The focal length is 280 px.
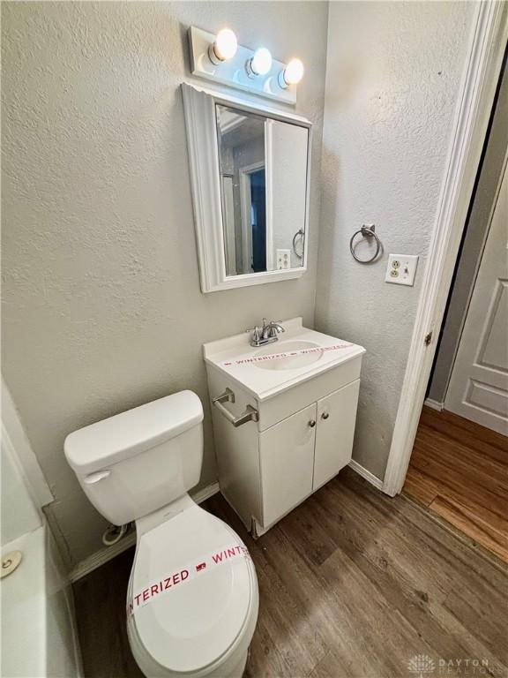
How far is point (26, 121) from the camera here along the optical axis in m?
0.72

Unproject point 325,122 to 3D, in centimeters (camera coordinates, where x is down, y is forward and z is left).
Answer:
(-99, 127, -33)

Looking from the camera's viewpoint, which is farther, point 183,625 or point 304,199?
point 304,199

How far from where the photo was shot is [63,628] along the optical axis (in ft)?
2.75

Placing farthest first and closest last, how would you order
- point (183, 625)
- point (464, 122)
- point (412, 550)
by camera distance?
point (412, 550), point (464, 122), point (183, 625)

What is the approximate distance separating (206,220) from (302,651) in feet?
5.04

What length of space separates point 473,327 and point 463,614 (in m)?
1.51

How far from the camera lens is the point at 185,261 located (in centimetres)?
107

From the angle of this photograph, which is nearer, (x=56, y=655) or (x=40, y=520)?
(x=56, y=655)

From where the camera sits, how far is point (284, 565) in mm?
1167

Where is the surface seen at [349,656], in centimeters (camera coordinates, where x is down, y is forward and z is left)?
(104, 92, -31)

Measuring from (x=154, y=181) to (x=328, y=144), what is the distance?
84 cm

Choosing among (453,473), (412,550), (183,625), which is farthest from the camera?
(453,473)

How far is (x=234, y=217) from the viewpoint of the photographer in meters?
1.11

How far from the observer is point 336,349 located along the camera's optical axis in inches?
50.2

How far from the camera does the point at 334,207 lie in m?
1.34

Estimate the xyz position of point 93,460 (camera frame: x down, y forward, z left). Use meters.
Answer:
(0.36, 0.82, 0.47)

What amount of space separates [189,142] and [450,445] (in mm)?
2174

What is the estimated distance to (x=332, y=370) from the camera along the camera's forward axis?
1155 millimetres

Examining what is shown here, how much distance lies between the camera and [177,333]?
1.13 metres

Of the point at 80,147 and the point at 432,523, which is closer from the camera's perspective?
the point at 80,147

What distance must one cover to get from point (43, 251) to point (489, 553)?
2037mm

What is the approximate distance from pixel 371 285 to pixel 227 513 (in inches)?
51.4
